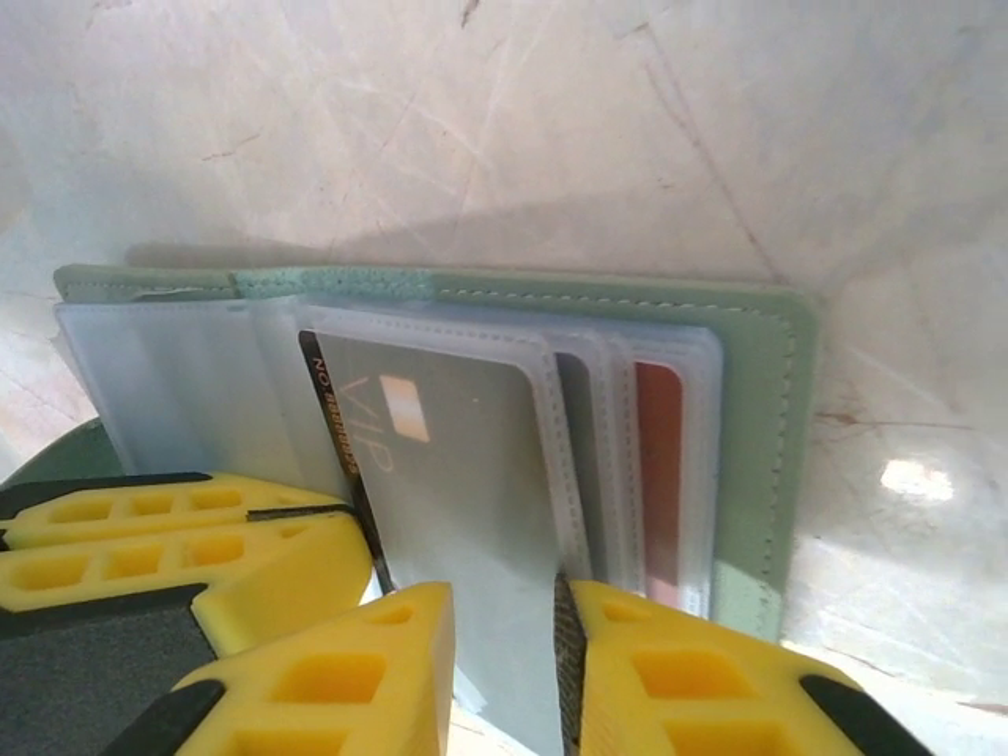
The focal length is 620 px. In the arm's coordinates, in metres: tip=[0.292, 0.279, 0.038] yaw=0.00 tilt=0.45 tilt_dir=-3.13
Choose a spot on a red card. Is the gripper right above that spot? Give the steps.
Red card: at (657, 474)
Spot straight below the gripper: (540, 558)
Offset right in the picture ≈ 0.016 m
Offset up in the picture ≈ 0.017 m
Picture right, in the arm's axes = (cos(yaw), sin(yaw)) = (cos(0.00), sin(0.00)) = (1.000, 0.000)
Picture up, in the arm's axes = (-sin(yaw), cos(yaw)) = (0.000, 1.000)
Move = offset right × picture right + offset up × picture up = 0.016 × (1.000, 0.000) + 0.017 × (0.000, 1.000) = (0.016, 0.017) m
Target = tip + move = (0.292, 0.279) + (0.016, 0.017) = (0.308, 0.296) m
Distance to move = √(0.016² + 0.017²) = 0.023 m
Lined up (within 0.02 m)? 0.023 ≥ 0.02, so no
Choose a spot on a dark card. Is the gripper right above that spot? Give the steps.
Dark card: at (581, 457)
Spot straight below the gripper: (540, 558)
Offset right in the picture ≈ 0.005 m
Offset up in the picture ≈ 0.020 m
Picture right, in the arm's axes = (cos(yaw), sin(yaw)) = (cos(0.00), sin(0.00)) = (1.000, 0.000)
Picture up, in the arm's axes = (-sin(yaw), cos(yaw)) = (0.000, 1.000)
Move = offset right × picture right + offset up × picture up = 0.005 × (1.000, 0.000) + 0.020 × (0.000, 1.000) = (0.005, 0.020) m
Target = tip + move = (0.292, 0.279) + (0.005, 0.020) = (0.297, 0.299) m
Distance to move = √(0.005² + 0.020²) = 0.021 m
Lined up (within 0.02 m)? 0.021 ≥ 0.02, so no
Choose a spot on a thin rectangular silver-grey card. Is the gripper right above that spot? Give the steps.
Thin rectangular silver-grey card: at (459, 474)
Spot straight below the gripper: (540, 558)
Offset right in the picture ≈ -0.015 m
Offset up in the picture ≈ 0.012 m
Picture right, in the arm's axes = (cos(yaw), sin(yaw)) = (cos(0.00), sin(0.00)) = (1.000, 0.000)
Picture up, in the arm's axes = (-sin(yaw), cos(yaw)) = (0.000, 1.000)
Move = offset right × picture right + offset up × picture up = -0.015 × (1.000, 0.000) + 0.012 × (0.000, 1.000) = (-0.015, 0.012) m
Target = tip + move = (0.292, 0.279) + (-0.015, 0.012) = (0.277, 0.291) m
Distance to move = √((-0.015)² + 0.012²) = 0.019 m
Lined up (within 0.02 m)? 0.019 < 0.02, so yes
